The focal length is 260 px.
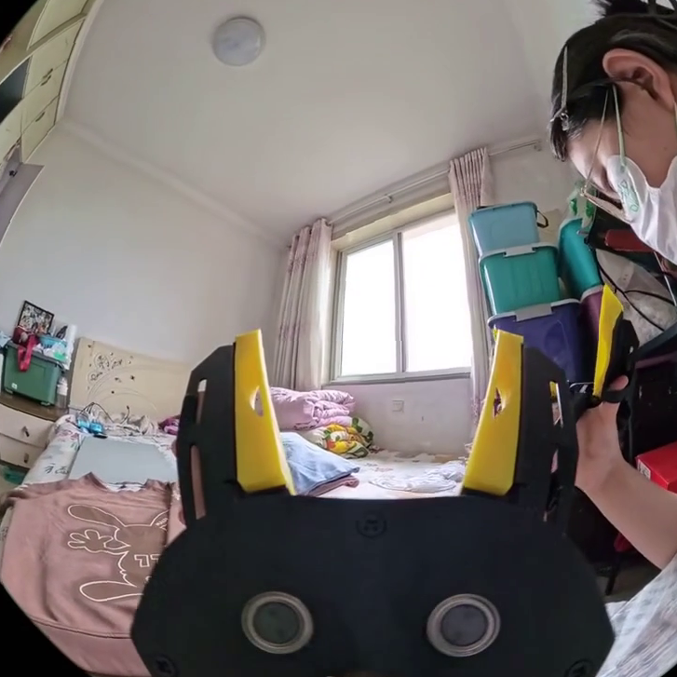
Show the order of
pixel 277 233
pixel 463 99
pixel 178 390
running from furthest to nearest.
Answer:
pixel 277 233, pixel 178 390, pixel 463 99

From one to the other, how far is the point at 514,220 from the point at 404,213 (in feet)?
5.520

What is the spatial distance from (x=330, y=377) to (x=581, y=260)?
2.547 meters

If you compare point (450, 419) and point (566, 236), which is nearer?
point (566, 236)

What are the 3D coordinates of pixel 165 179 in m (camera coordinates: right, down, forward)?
(-2.174, -1.828, 2.431)

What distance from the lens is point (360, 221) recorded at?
298.3 cm

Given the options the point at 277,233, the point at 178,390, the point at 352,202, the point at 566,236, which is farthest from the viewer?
the point at 277,233

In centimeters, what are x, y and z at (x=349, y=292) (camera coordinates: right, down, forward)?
(13.0, -55.5, 314.8)

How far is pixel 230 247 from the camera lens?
3178mm

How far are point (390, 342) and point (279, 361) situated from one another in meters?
1.298

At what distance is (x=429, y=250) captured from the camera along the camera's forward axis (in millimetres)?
2480

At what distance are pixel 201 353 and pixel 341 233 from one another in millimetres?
2209

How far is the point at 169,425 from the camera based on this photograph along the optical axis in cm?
207.4

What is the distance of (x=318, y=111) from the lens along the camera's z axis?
5.983 feet

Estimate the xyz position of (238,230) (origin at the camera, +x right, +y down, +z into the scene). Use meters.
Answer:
(-1.403, -1.438, 3.284)

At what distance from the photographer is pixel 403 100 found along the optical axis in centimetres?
162.0

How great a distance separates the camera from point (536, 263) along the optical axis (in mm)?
1035

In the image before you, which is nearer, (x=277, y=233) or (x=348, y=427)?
(x=348, y=427)

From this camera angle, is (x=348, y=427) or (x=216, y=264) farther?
(x=216, y=264)

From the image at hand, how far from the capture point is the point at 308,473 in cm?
90.8

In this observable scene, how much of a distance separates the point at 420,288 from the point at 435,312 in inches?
12.71

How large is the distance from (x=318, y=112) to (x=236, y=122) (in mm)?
819

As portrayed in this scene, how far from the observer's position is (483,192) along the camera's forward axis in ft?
5.749
